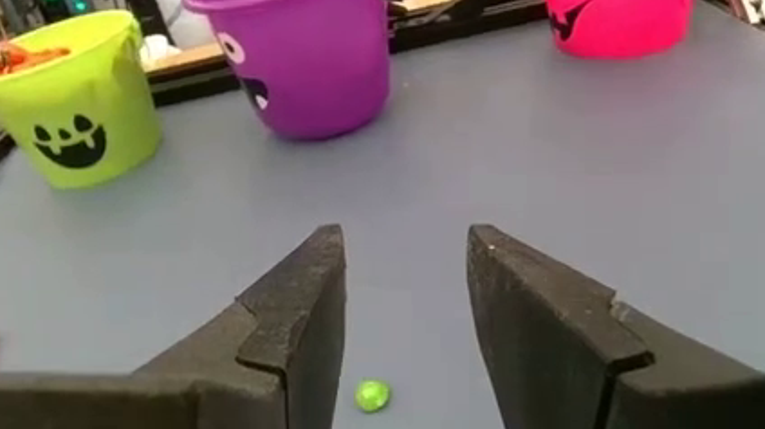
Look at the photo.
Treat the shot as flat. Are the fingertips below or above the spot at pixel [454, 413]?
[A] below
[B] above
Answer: [B]
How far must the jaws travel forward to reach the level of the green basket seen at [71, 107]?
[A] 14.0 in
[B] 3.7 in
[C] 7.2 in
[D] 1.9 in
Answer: [A]
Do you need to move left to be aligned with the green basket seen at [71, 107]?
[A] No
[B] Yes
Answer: [B]
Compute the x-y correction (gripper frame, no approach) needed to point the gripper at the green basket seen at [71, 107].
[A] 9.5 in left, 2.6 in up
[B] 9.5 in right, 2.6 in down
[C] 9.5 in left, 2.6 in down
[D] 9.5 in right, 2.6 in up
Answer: [C]
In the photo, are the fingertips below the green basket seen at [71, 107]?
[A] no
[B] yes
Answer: [B]
